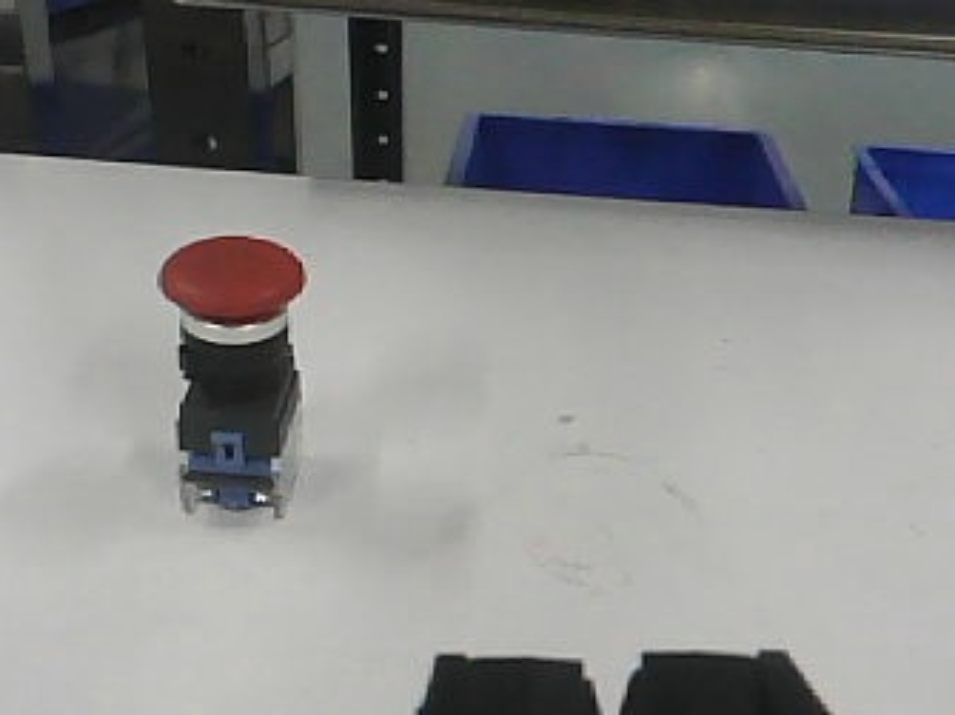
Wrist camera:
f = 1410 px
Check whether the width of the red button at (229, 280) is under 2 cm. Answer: nope
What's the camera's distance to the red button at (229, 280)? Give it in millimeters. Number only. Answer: 379
